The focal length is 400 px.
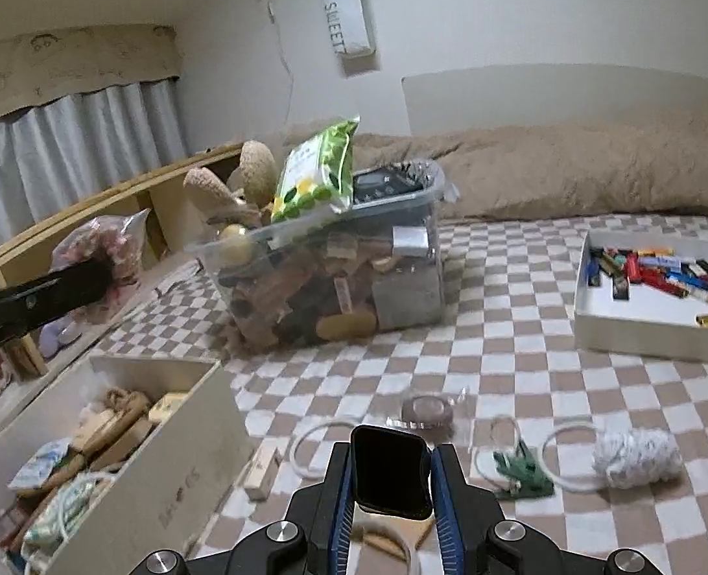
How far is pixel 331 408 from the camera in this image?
0.440 meters

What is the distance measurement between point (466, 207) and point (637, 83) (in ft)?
2.369

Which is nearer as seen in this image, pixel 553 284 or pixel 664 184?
pixel 553 284

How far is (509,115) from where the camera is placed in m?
1.073

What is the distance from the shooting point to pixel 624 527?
0.665 ft

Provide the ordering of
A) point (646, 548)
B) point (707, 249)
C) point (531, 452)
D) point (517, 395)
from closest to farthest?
point (646, 548) < point (531, 452) < point (517, 395) < point (707, 249)

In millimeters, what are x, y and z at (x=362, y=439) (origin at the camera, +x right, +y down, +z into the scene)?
(2, 44, 111)

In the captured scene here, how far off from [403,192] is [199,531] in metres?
0.456

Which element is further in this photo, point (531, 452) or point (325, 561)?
point (531, 452)

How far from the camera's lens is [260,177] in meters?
0.553

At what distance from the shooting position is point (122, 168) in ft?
3.868

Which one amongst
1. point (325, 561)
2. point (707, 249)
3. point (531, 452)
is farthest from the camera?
point (707, 249)

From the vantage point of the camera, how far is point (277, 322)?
60.4cm

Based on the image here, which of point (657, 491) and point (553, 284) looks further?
point (553, 284)

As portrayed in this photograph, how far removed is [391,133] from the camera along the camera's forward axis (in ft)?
4.042

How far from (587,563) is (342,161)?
1.703 feet

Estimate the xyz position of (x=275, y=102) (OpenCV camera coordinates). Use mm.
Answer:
(-289, -670, 1310)

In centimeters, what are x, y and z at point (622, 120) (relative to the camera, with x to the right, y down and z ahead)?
(75.2, -53.1, 90.8)

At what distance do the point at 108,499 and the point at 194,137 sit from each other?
153.7 cm

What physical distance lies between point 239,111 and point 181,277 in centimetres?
73.0

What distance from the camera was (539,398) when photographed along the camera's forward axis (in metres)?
0.364

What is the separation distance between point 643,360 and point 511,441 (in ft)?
0.667

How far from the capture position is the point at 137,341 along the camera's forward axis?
2.408 ft
